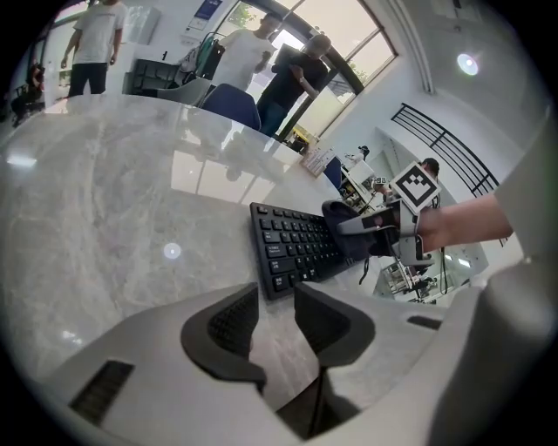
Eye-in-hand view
the cloth seen at <343, 239> z distance from camera ... 9.5 inches
the spot at <280, 251> z distance from camera ... 6.4 inches
the spot at <369, 173> z distance from camera ... 52.8 inches
the spot at <298, 104> z distance from camera ... 104.5 inches
